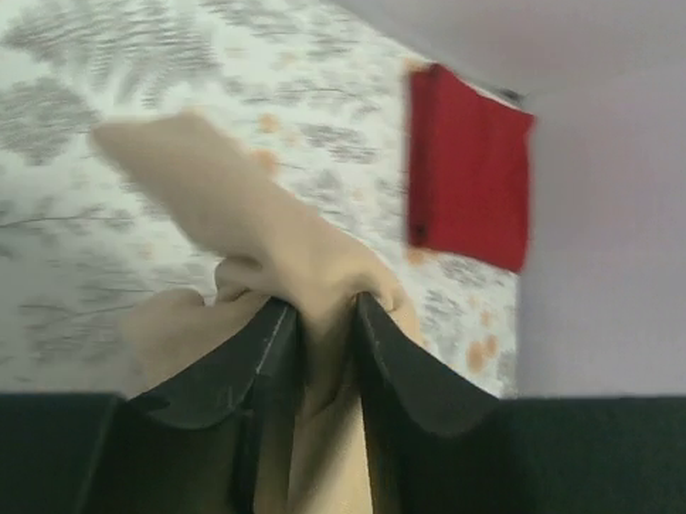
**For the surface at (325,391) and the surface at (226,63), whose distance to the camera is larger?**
the surface at (226,63)

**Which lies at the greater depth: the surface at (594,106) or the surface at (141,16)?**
the surface at (594,106)

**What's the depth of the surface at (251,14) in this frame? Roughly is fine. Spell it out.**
forty-seven centimetres

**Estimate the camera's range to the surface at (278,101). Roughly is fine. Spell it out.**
forty-nine centimetres

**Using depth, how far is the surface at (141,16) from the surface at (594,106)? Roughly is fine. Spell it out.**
sixty-two centimetres

